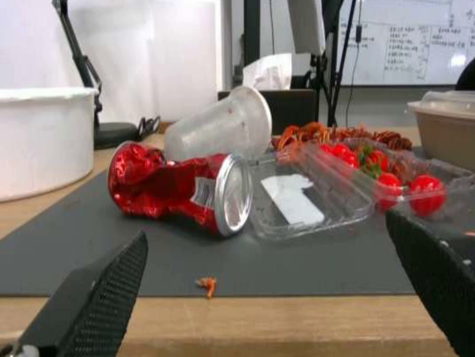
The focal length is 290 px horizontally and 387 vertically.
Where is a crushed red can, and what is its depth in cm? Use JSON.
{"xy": [208, 189], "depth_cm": 23.8}
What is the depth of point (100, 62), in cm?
73.6
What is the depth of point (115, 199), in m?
0.28
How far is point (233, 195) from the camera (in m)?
0.24
